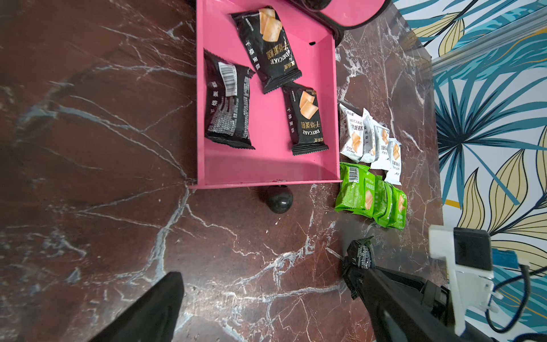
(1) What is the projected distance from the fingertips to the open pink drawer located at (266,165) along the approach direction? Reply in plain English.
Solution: Still 13.2 centimetres.
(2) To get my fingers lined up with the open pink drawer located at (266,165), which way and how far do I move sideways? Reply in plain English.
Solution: Should be 0.7 centimetres left.
